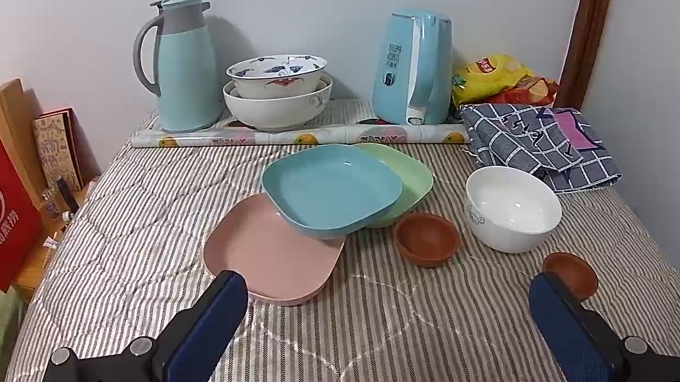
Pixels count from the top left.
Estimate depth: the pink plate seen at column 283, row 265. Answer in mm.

332 millimeters.

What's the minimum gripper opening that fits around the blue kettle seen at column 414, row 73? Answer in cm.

13.0 centimeters.

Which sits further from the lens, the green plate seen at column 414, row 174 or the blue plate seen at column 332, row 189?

The green plate.

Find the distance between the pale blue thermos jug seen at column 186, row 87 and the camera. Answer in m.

0.491 meters.

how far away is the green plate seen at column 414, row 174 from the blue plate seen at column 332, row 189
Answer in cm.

12.3 centimeters.

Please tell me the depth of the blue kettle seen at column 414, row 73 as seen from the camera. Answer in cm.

53.3 centimeters.

